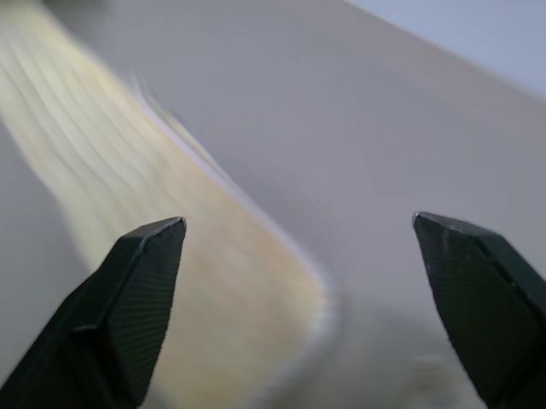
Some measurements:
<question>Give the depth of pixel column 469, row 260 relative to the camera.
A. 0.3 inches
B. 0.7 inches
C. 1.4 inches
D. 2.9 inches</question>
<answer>D</answer>
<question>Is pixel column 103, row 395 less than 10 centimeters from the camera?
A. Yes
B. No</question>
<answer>A</answer>
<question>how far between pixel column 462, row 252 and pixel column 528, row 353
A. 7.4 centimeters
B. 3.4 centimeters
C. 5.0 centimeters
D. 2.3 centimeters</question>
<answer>D</answer>
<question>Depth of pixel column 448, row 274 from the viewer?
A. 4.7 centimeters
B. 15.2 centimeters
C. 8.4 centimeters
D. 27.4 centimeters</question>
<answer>C</answer>
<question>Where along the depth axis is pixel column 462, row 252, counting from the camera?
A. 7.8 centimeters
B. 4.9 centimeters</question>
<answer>A</answer>
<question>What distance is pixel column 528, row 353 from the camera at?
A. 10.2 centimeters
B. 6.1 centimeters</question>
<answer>B</answer>
